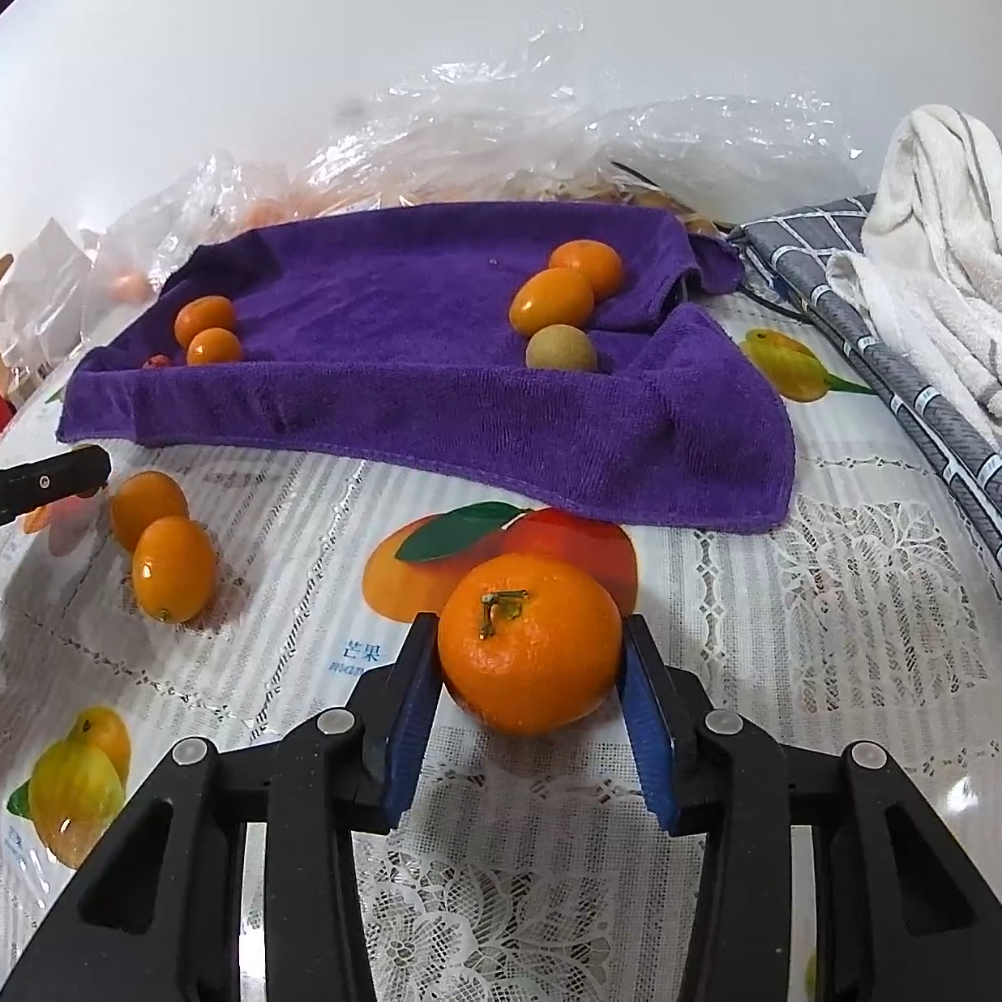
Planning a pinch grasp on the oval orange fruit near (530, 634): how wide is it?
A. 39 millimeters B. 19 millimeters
A
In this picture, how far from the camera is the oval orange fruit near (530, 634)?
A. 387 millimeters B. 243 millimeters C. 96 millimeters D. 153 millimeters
C
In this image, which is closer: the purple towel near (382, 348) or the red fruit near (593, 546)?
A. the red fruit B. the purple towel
A
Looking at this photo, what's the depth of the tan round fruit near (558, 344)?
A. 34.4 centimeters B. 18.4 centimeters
B
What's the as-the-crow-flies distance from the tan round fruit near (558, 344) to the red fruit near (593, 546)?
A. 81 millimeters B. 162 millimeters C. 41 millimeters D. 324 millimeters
A
